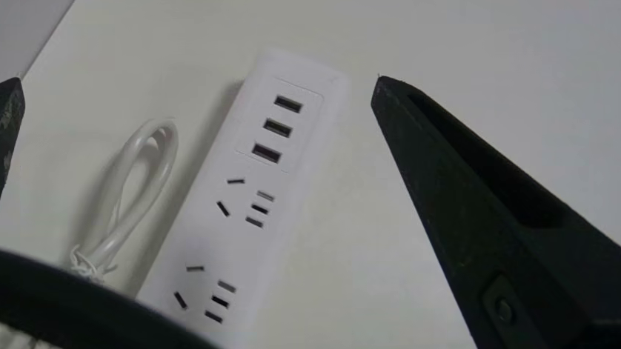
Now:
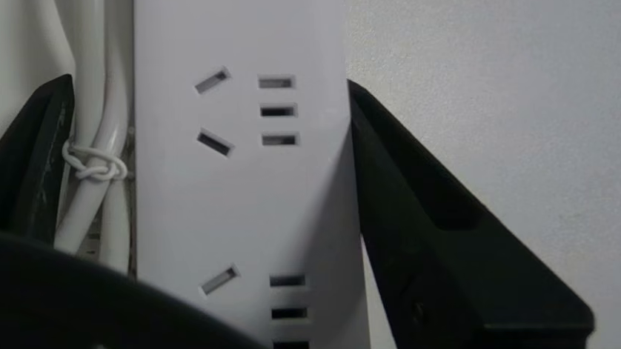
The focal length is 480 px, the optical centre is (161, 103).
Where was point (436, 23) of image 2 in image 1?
[356, 218]
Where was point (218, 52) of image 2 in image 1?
[216, 248]
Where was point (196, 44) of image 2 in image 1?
[205, 244]
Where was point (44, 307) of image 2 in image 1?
on the gripper
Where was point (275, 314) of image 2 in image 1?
out of view
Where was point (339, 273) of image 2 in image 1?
out of view
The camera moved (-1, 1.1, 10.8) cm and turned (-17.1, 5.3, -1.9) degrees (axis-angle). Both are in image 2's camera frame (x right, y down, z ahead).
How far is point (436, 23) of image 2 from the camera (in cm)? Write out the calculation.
Same point in image 1: (356, 218)
Lens distortion: small
With the camera's turn undone = (356, 218) rotated by (17.1, -5.3, 1.9) degrees = (300, 77)
Shift in x = 300 - 436 = -136 px
Pixels from centre = 300 - 161 = 139 px
Depth = (focal length · move right - pixels from centre · move ahead) / shift = (480 · (-1) - 139 · 10.8) / (-136) = (-480 - 1501.2) / (-136) = -1981.2 / (-136) = 14.6 cm
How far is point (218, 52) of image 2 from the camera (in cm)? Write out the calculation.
Same point in image 1: (216, 248)
Lens distortion: small
With the camera's turn undone = (216, 248) rotated by (17.1, -5.3, 1.9) degrees = (167, 101)
Shift in x = 167 - 218 = -51 px
Pixels from centre = 167 - 161 = 6 px
Depth = (focal length · move right - pixels from centre · move ahead) / shift = (480 · (-1) - 6 · 10.8) / (-51) = (-480 - 64.8) / (-51) = -544.8 / (-51) = 10.7 cm
